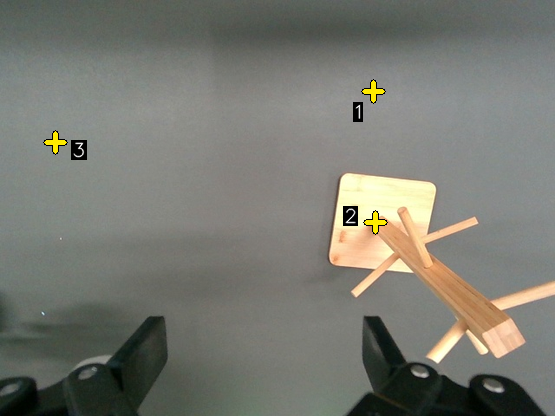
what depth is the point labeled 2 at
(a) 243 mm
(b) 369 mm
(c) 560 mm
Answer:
(c) 560 mm
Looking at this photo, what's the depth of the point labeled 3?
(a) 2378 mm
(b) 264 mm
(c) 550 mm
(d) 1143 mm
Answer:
(c) 550 mm
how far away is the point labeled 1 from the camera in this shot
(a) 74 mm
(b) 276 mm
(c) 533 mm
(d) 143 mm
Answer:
(c) 533 mm
